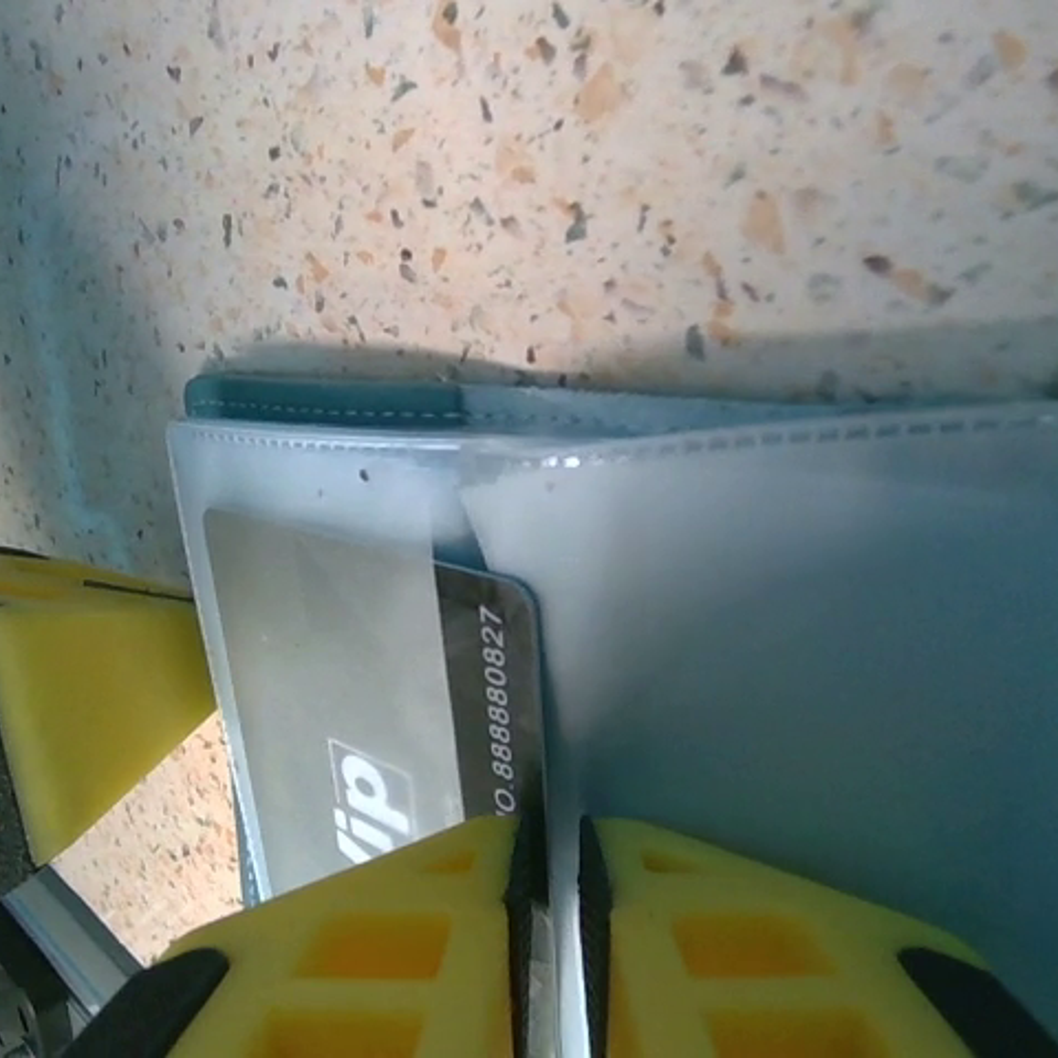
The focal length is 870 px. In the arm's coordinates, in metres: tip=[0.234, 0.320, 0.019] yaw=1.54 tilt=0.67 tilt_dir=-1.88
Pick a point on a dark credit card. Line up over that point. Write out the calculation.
Dark credit card: at (486, 684)
Going straight down, the gripper lands at: (556, 858)
Gap right in the image ≈ -0.008 m
Gap up in the image ≈ 0.020 m
Image right, in the arm's axes = (cos(yaw), sin(yaw)) = (cos(1.54), sin(1.54)) = (0.031, 1.000)
Image up, in the arm's axes = (-sin(yaw), cos(yaw)) = (-1.000, 0.031)
Move = gap right × image right + gap up × image up = -0.008 × (0.031, 1.000) + 0.020 × (-1.000, 0.031) = (-0.020, -0.007) m
Goal = tip + move = (0.234, 0.320) + (-0.020, -0.007) = (0.214, 0.313) m
Distance to move = √((-0.020)² + (-0.007)²) = 0.021 m
Lined up to begin with (within 0.02 m)? 0.021 ≥ 0.02, so no
